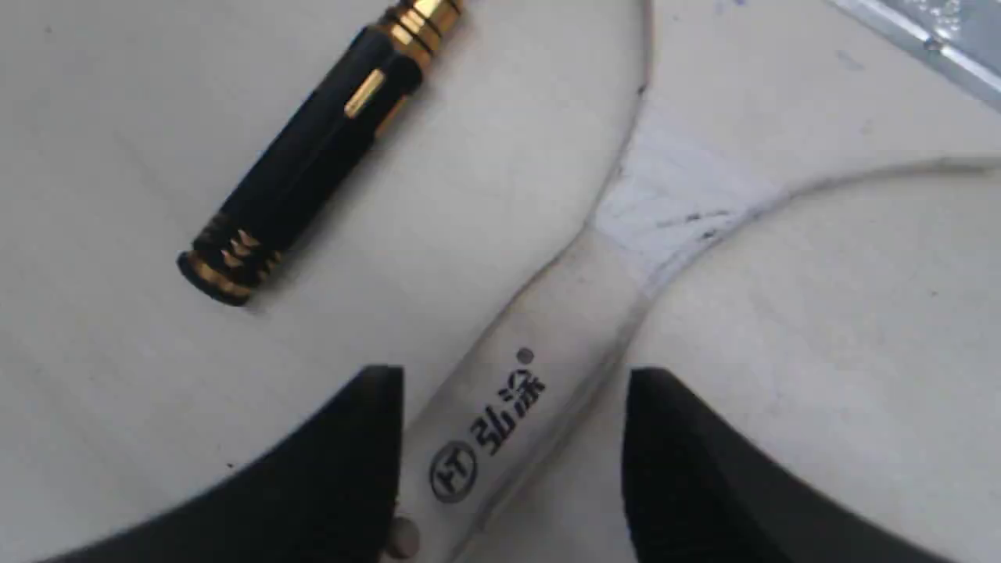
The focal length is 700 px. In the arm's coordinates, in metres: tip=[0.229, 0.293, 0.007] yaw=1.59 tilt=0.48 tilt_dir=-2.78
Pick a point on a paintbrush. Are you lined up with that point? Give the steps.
Paintbrush: at (562, 313)
Where the gripper would land: (533, 400)
Error right in the image ~ 0.005 m
Error up in the image ~ 0.018 m
Image right, in the arm's axes = (cos(yaw), sin(yaw)) = (cos(1.59), sin(1.59)) = (-0.019, 1.000)
Image up, in the arm's axes = (-sin(yaw), cos(yaw)) = (-1.000, -0.019)
Move = error right * image right + error up * image up = 0.005 * (-0.019, 1.000) + 0.018 * (-1.000, -0.019) = (-0.018, 0.005) m
Goal = tip + move = (0.229, 0.293) + (-0.018, 0.005) = (0.211, 0.298) m
Distance to move = sqrt((-0.018)**2 + 0.005**2) = 0.019 m
Lined up (within 0.02 m)? 0.019 < 0.02, so yes
